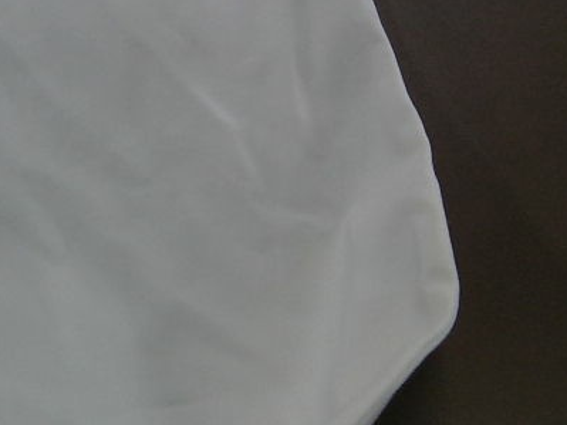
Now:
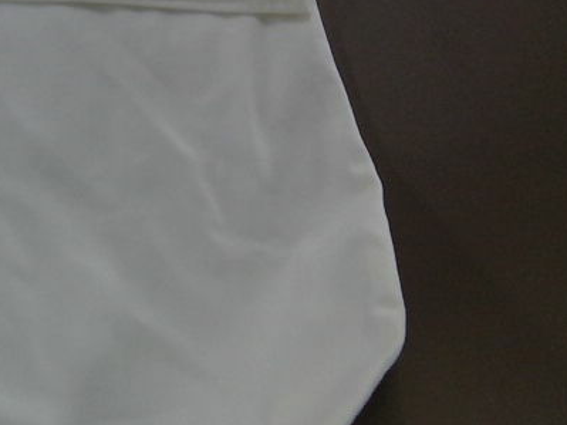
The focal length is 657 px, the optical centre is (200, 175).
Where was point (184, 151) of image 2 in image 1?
[222, 119]
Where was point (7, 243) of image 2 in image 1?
[34, 222]
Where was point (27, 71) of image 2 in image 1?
[54, 40]
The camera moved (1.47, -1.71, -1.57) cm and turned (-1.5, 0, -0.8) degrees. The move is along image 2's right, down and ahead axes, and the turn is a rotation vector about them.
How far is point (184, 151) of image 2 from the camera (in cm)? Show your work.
Match in image 1: (222, 119)
Lens distortion: small
Corrected for the turn = (222, 119) rotated by (1.5, 0, 0.8) degrees = (223, 102)
Parallax in y = 102 - 151 = -49 px
Pixels from centre = 102 - 175 = -73 px
Depth = (focal length × move down - pixels from centre × move ahead) / parallax = (657 × (-1.71) - (-73) × (-1.57)) / (-49) = (-1123.47 - 114.61) / (-49) = -1238.08 / (-49) = 25.3 cm
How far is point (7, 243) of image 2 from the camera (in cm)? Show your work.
Match in image 1: (34, 222)
Lens distortion: small
Corrected for the turn = (34, 222) rotated by (1.5, 0, 0.8) degrees = (34, 202)
Parallax in y = 202 - 243 = -41 px
Pixels from centre = 202 - 175 = 27 px
Depth = (focal length × move down - pixels from centre × move ahead) / parallax = (657 × (-1.71) - 27 × (-1.57)) / (-41) = (-1123.47 - (-42.39)) / (-41) = -1081.08 / (-41) = 26.4 cm
